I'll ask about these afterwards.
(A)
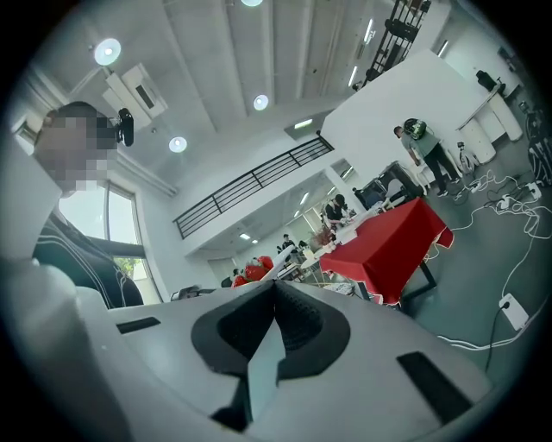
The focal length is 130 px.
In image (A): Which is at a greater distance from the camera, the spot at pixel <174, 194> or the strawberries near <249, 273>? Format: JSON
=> {"value": "spot at pixel <174, 194>"}
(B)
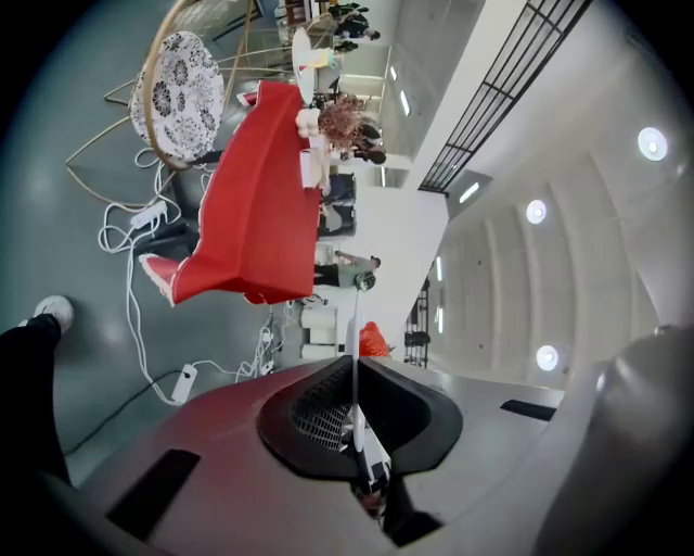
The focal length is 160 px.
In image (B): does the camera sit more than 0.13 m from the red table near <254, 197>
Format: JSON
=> {"value": true}
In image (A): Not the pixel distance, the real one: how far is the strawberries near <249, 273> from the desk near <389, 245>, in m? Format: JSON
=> {"value_m": 0.71}
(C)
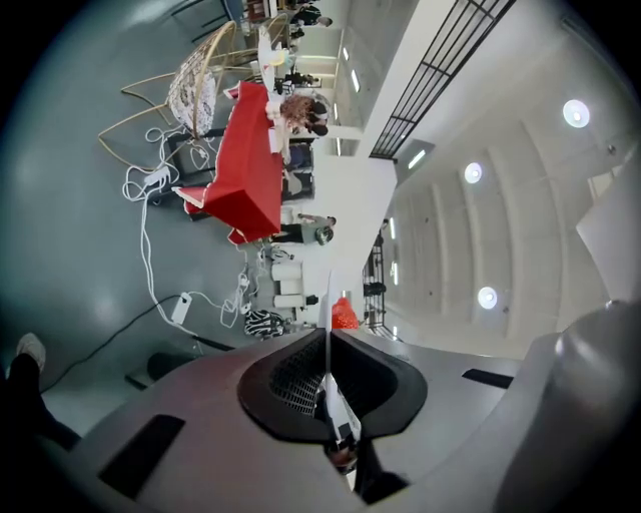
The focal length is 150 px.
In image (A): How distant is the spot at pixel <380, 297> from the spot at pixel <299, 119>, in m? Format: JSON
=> {"value_m": 6.14}
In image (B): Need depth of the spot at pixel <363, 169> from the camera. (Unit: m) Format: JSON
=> {"value_m": 5.29}
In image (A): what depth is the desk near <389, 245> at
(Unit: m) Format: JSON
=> {"value_m": 0.54}
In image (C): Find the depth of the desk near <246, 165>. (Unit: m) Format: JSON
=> {"value_m": 0.49}
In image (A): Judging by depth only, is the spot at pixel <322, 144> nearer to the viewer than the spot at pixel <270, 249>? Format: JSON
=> {"value": true}
